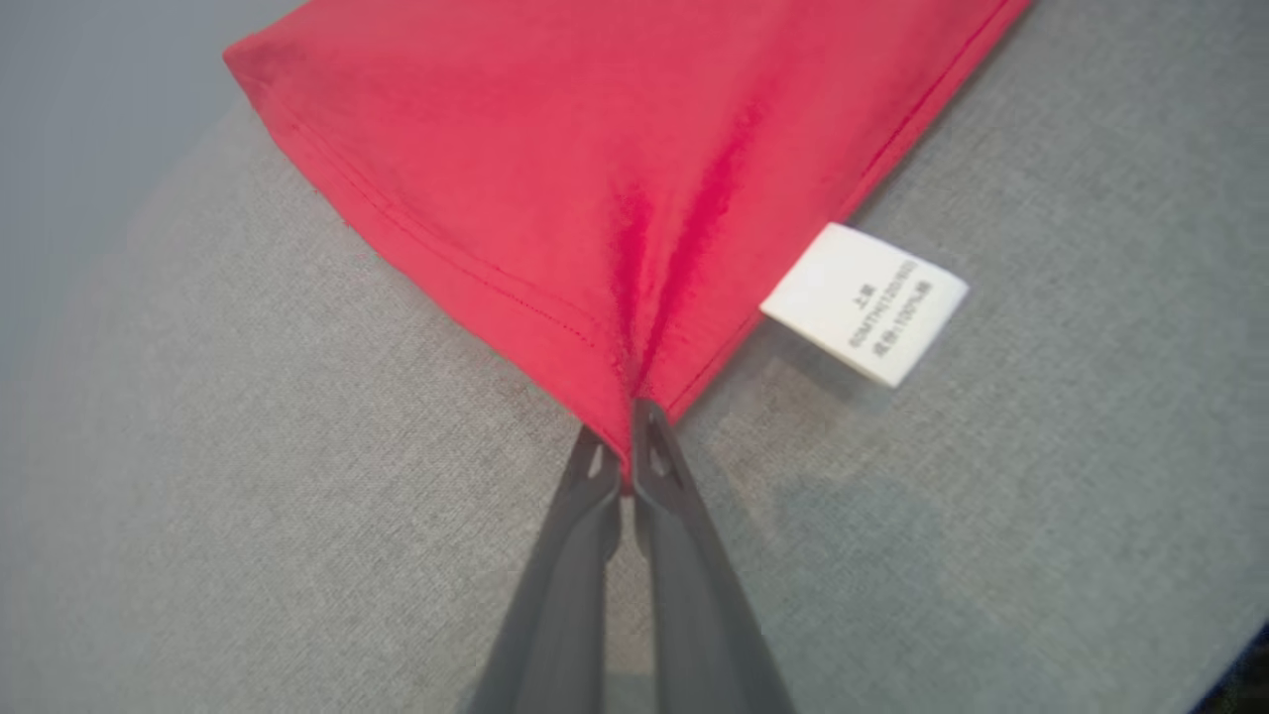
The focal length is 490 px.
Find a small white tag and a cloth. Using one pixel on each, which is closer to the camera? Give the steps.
Small white tag: at (861, 298), depth: about 10.0 cm
Cloth: at (592, 160), depth: about 15.2 cm
Compare the depths: 10.0 < 15.2
Closer to the camera: small white tag
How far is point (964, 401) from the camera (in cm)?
12.1
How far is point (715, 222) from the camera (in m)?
0.13
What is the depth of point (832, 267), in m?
0.10
